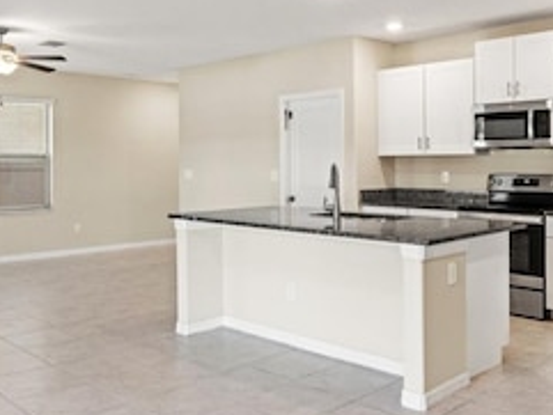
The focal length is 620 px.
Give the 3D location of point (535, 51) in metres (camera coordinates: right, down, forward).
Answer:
(2.29, -1.39, 5.43)

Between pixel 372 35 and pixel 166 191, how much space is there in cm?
501

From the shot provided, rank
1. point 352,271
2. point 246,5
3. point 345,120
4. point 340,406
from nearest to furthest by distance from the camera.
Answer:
point 340,406, point 352,271, point 246,5, point 345,120

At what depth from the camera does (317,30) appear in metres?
6.17

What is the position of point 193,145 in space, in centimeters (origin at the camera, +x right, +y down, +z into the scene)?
(-114, -88, 854)

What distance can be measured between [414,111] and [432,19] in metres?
0.98

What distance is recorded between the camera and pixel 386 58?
682 centimetres

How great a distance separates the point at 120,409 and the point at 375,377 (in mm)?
1536

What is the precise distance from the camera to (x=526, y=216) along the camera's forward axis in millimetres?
5295

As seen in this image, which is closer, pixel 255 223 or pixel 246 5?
pixel 255 223

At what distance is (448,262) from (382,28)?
3253 millimetres

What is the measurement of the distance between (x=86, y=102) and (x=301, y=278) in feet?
19.6

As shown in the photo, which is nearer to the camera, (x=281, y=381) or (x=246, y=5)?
(x=281, y=381)

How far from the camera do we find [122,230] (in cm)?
976

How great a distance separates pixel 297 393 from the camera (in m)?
3.68

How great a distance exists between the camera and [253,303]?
4855 mm

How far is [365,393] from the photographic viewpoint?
3671 mm

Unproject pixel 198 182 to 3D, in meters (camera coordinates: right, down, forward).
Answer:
(-1.07, -0.37, 8.48)

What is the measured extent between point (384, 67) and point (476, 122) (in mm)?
1415

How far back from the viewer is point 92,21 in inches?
225

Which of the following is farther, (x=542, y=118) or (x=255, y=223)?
(x=542, y=118)

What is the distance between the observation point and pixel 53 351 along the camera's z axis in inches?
178

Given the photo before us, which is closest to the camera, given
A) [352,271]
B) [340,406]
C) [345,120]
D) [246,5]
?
[340,406]
